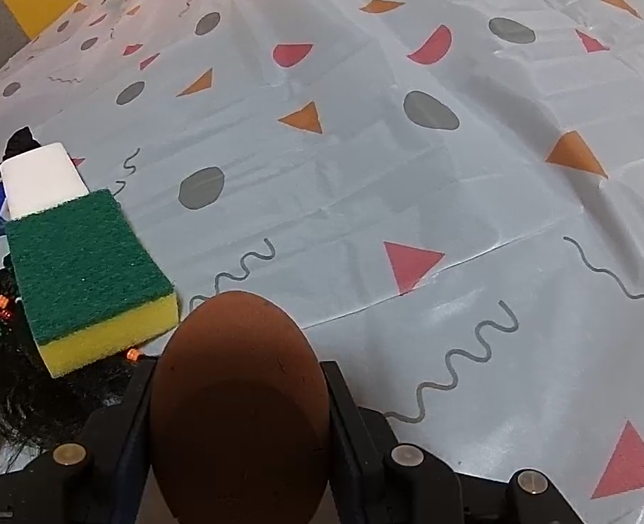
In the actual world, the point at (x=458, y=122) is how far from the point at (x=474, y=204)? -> 5 cm.
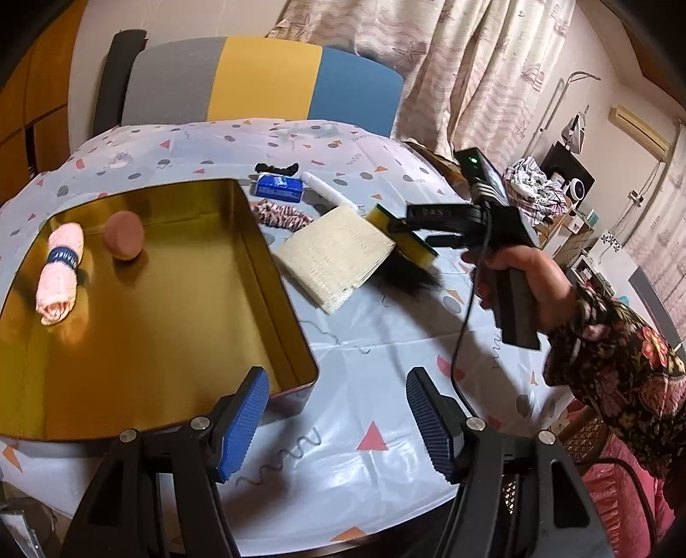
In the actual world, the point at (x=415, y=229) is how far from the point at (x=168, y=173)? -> 43 cm.
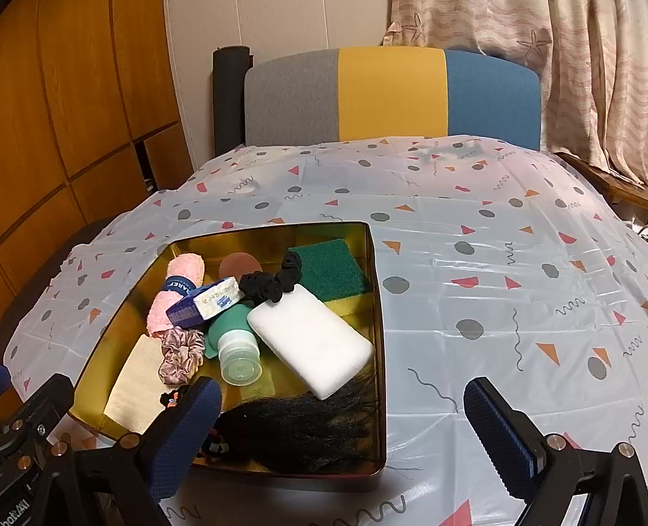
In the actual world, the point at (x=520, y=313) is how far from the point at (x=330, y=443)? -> 26 cm.
